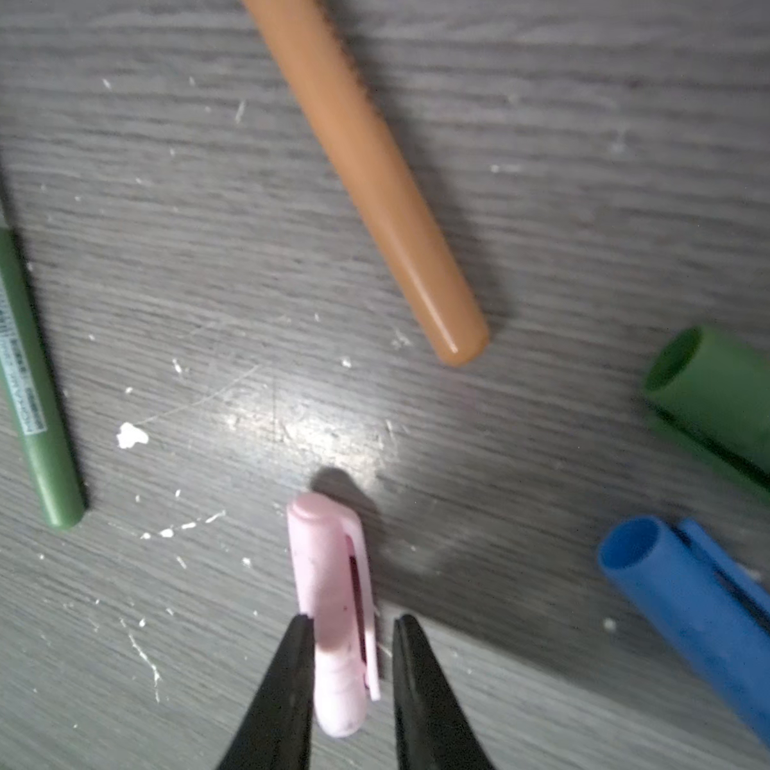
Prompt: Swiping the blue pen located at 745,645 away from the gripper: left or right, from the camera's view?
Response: right

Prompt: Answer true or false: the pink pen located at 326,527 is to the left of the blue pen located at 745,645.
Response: true

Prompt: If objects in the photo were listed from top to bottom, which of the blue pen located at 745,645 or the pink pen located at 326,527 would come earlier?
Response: the pink pen

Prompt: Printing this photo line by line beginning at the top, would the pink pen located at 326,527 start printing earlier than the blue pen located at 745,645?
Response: yes

